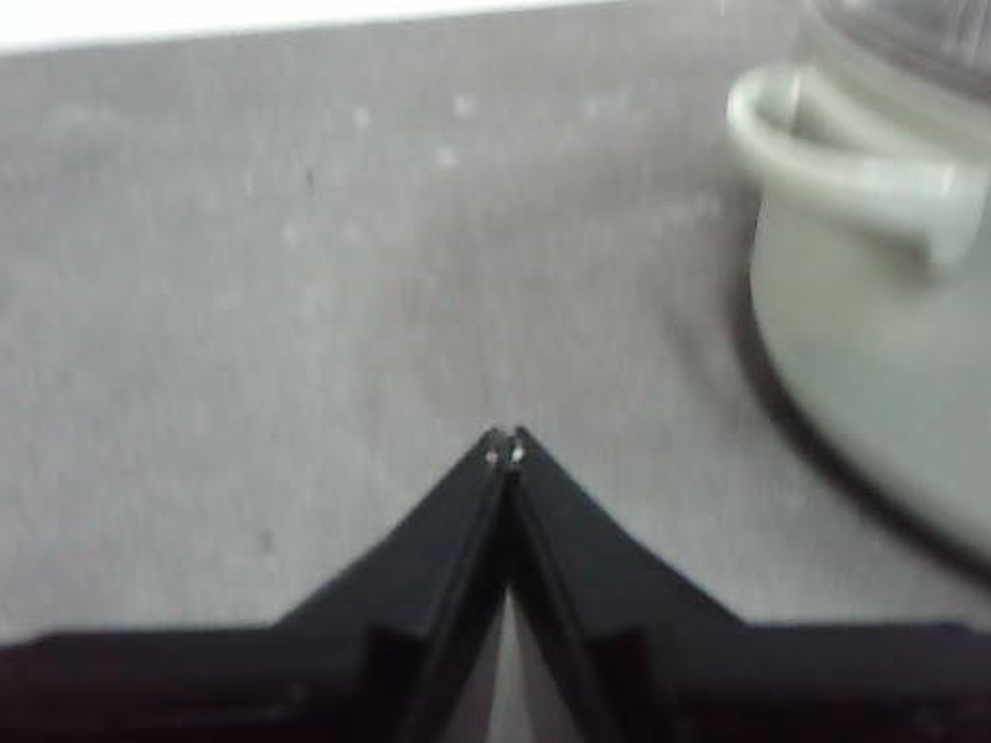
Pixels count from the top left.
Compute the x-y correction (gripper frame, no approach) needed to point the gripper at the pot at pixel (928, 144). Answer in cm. Move 9.9 cm right and 2.9 cm up.
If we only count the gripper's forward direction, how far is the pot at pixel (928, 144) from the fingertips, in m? 0.090 m in the pointing direction.
